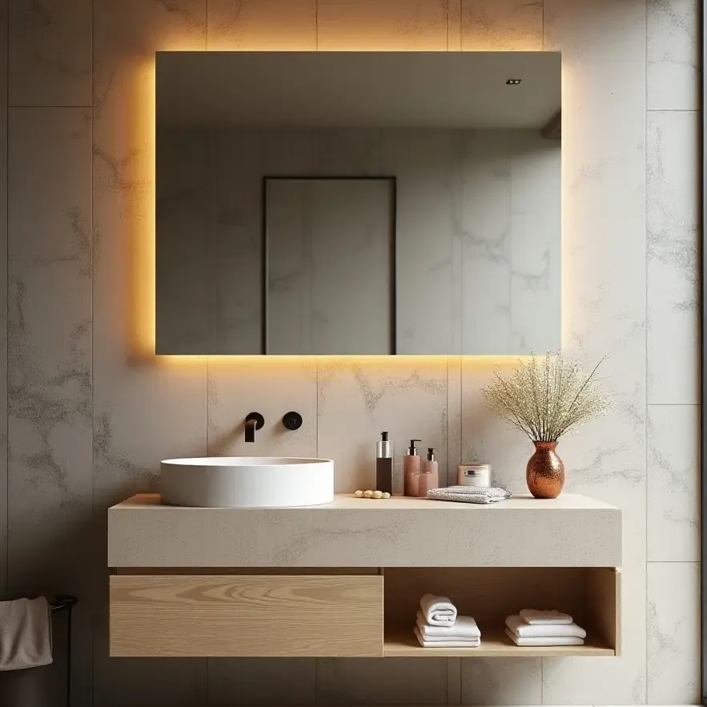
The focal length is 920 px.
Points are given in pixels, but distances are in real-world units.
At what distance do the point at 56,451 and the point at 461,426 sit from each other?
1.41 metres

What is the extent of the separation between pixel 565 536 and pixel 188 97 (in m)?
1.91

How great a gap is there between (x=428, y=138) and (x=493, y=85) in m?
0.29

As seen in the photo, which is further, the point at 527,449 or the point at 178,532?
the point at 527,449

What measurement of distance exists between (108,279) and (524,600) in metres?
1.82

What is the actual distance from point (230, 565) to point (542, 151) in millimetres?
1749

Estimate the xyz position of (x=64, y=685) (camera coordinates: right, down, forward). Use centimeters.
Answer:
(-94, 108, 297)

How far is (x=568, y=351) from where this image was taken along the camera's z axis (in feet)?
10.7

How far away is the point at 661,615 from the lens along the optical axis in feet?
10.6

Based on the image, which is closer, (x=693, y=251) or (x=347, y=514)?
(x=347, y=514)

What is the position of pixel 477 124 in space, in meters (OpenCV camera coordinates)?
(0.43, -0.79, 3.24)

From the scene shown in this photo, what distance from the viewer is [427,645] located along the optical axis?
2821 mm

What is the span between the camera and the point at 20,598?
297cm

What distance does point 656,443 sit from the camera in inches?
128

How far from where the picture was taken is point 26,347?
10.4 feet

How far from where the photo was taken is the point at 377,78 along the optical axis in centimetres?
322

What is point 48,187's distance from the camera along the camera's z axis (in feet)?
10.5

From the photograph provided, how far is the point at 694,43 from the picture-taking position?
330 cm

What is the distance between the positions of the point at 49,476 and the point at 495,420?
1.56m

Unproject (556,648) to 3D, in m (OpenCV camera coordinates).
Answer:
(0.63, 0.91, 2.84)
